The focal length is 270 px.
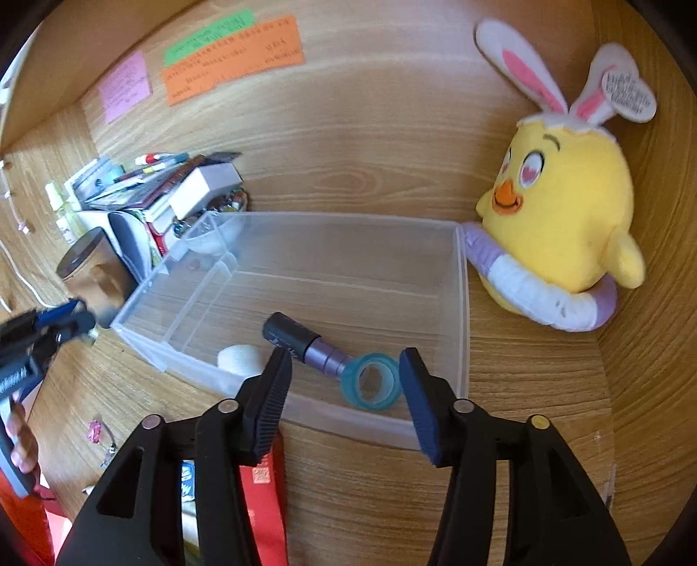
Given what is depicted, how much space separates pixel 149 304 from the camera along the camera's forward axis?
198 mm

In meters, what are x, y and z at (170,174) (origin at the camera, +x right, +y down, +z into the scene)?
(-0.234, -0.154, 0.284)

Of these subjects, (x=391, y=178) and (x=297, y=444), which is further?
(x=391, y=178)

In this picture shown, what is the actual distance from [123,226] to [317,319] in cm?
27.6

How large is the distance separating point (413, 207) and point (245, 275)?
215 millimetres

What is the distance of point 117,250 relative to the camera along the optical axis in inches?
10.01

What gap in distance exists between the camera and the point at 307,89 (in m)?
0.230

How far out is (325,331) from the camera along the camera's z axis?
234 millimetres

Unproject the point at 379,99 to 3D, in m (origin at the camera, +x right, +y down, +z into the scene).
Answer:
(0.037, -0.195, 0.225)

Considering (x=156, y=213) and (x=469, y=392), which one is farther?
(x=156, y=213)

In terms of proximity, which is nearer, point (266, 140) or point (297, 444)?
point (297, 444)

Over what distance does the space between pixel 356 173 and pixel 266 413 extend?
282mm

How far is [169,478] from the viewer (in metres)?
0.050

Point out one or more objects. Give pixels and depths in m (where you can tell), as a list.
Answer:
- wooden bench (523, 392): 0.166 m
- teal tape ring (370, 382)

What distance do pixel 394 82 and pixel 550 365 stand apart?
30.3 cm

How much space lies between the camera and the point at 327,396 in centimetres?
19.2

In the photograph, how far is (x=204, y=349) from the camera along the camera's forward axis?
233 millimetres

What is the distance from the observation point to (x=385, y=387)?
0.574 feet
